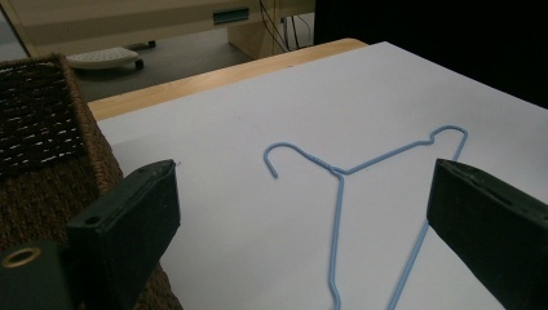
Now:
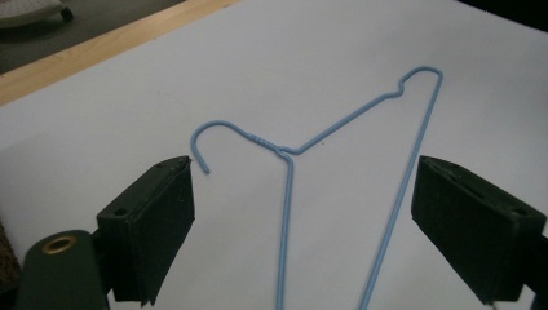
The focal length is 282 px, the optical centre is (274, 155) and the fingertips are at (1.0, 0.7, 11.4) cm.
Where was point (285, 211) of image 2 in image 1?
[336, 212]
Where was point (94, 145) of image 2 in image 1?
[189, 148]
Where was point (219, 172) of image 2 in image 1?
[284, 178]
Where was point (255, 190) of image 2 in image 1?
[312, 194]
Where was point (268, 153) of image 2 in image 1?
[323, 170]
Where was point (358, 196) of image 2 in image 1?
[395, 211]
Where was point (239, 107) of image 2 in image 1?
[301, 136]
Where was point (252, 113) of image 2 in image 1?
[312, 141]
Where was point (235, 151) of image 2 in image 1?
[298, 166]
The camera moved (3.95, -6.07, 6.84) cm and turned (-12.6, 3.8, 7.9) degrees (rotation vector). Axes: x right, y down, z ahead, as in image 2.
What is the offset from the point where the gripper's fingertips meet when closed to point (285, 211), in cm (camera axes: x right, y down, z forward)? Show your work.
Match in image 1: (336, 212)
Lens distortion: small
Corrected for the turn = (336, 212) rotated by (12.6, -3.8, -7.9) degrees = (319, 142)
Shift in y = 142 − 211 = -69 px
Pixels from centre = 142 − 155 = -13 px
Depth = (focal length × move down − pixels from centre × move ahead) / shift = (282 × (-6.07) − (-13) × 6.84) / (-69) = (-1711.74 − (-88.92)) / (-69) = -1622.82 / (-69) = 23.5 cm
Right of the camera = (x − centre x) × depth / focal length = (285 − 274) × 23.5 / 282 = 0.9 cm
Down from the camera = (y − centre y) × depth / focal length = (211 − 155) × 23.5 / 282 = 4.7 cm
From the fingertips = (right, down, depth) − fingertips = (0.9, 4.7, 23.5) − (1.0, 0.7, 11.4) = (-0.1, 4.0, 12.1) cm
Is that point where the fingertips would close? no
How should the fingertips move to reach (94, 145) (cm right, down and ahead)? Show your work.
Match in image 1: (189, 148)
Lens distortion: small
Corrected for the turn = (189, 148) rotated by (12.6, -3.8, -7.9) degrees = (161, 98)
Shift in x = 161 − 94 = 67 px
Pixels from centre = 161 − 274 = -113 px
Depth = (focal length × move right − pixels from centre × move ahead) / shift = (282 × 3.95 − (-113) × 6.84) / 67 = (1113.9 − (-772.92)) / 67 = 1886.82 / 67 = 28.2 cm
Right of the camera ≈ -18.2 cm
Down from the camera ≈ -1.0 cm
From the fingertips = (right, down, depth) − fingertips = (-18.2, -1.0, 28.2) − (1.0, 0.7, 11.4) = (-19.2, -1.7, 16.8) cm
Is that point where the fingertips would close? no
